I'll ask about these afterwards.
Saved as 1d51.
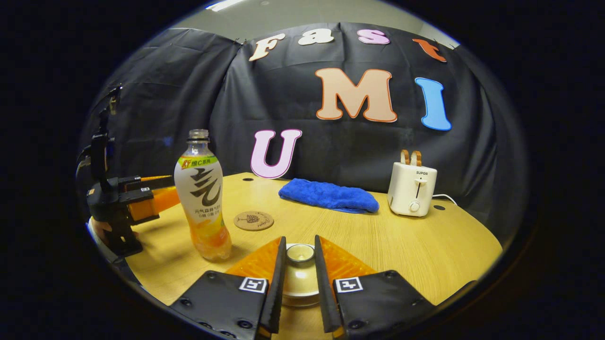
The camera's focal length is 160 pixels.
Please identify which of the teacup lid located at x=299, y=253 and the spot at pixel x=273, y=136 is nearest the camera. Of the teacup lid located at x=299, y=253 and the spot at pixel x=273, y=136, the camera is closer to the teacup lid located at x=299, y=253.
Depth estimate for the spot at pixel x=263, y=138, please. Looking through the camera, the spot at pixel x=263, y=138 is about 0.848 metres away.
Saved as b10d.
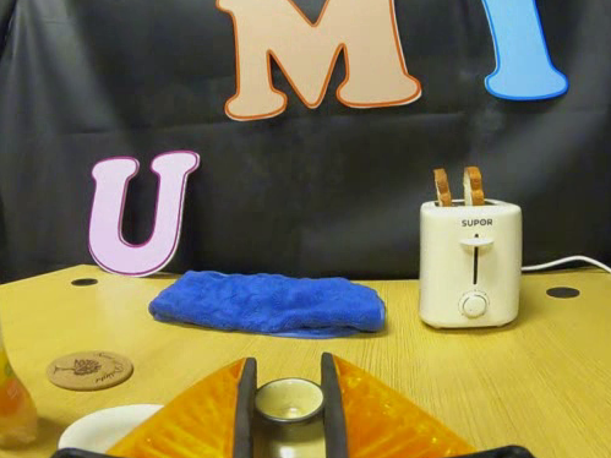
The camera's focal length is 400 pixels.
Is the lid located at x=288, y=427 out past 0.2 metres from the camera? nope
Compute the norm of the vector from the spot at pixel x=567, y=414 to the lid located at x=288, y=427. The actual distance between the spot at pixel x=567, y=414 and the lid located at x=288, y=427 is close to 0.262 metres.
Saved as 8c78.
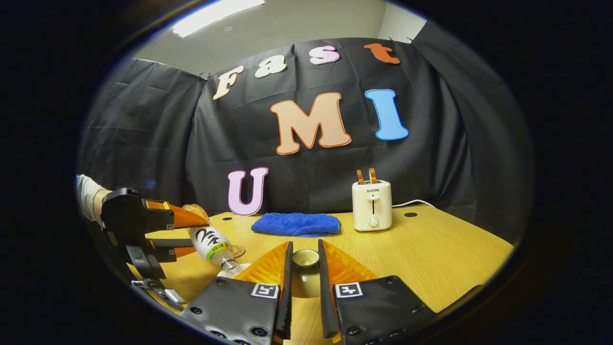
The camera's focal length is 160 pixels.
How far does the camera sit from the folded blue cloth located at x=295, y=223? From where the picture was taken, the folded blue cloth located at x=295, y=223 is about 0.549 metres away.
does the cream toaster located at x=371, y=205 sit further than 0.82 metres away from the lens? nope
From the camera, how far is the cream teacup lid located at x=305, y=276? Judging by eye, the cream teacup lid located at x=305, y=276 is 0.100 metres from the camera.
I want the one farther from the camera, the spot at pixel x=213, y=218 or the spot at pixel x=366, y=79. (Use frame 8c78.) Given the spot at pixel x=213, y=218 and the spot at pixel x=366, y=79, the farther one from the lens is the spot at pixel x=213, y=218.
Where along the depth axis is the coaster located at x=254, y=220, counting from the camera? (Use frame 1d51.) From where the picture was taken, the coaster located at x=254, y=220 is about 0.333 metres away.
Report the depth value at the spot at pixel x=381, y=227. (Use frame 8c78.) From the lens, the spot at pixel x=381, y=227 is about 0.416 metres away.
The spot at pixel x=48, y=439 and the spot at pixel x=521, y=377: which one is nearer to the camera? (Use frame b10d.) The nearer to the camera, of the spot at pixel x=48, y=439 and the spot at pixel x=521, y=377, is the spot at pixel x=48, y=439.
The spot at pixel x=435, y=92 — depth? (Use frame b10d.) The spot at pixel x=435, y=92 lies at roughly 0.665 metres from the camera.
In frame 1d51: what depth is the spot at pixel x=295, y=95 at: Judging by eye, the spot at pixel x=295, y=95 is 0.742 metres from the camera.
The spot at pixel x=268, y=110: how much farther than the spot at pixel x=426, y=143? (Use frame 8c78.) Measured from the camera, the spot at pixel x=268, y=110 sits behind the spot at pixel x=426, y=143 by 0.266 metres.
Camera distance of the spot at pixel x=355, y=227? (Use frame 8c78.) The distance from the camera to the spot at pixel x=355, y=227 is 0.468 metres.
